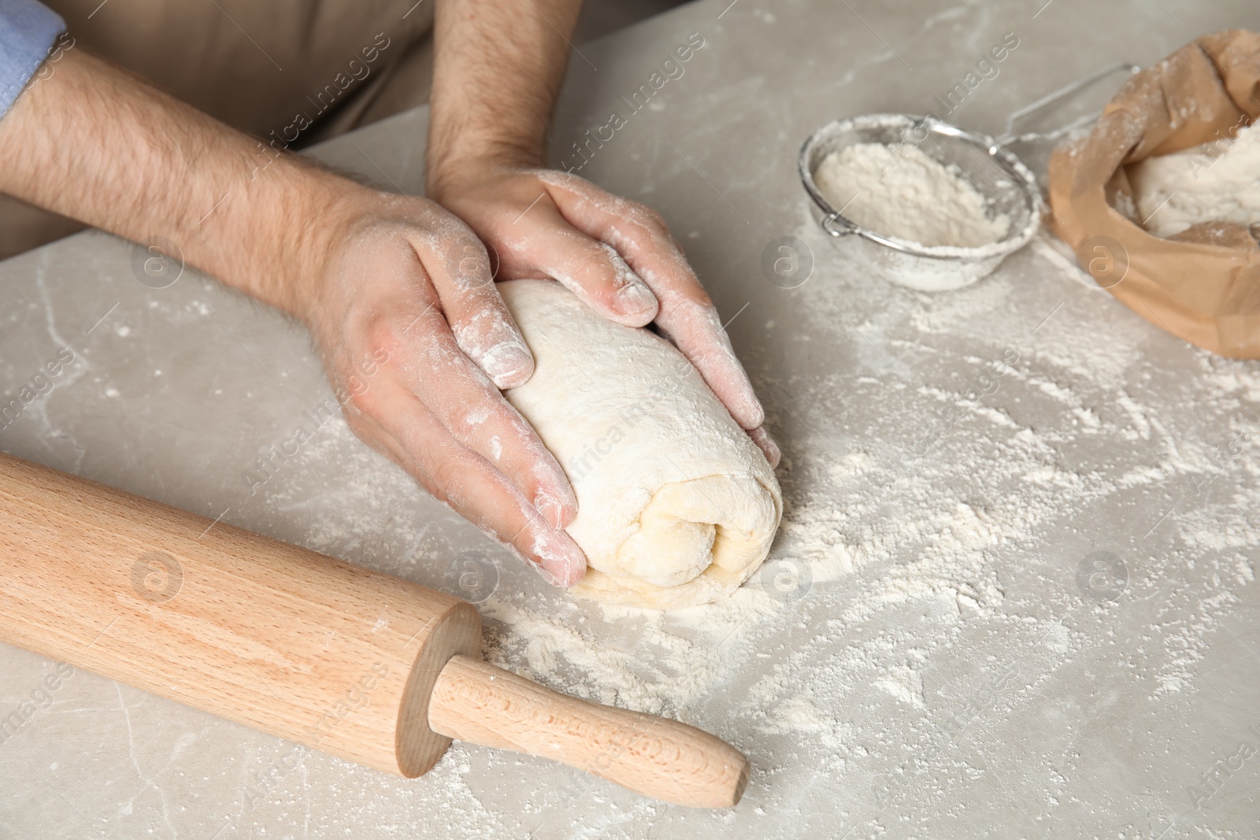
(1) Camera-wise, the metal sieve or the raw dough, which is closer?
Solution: The raw dough, I think.
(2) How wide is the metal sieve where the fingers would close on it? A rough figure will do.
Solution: I'd say 84 mm.
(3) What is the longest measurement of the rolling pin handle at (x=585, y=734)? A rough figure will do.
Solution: Maybe 105 mm.
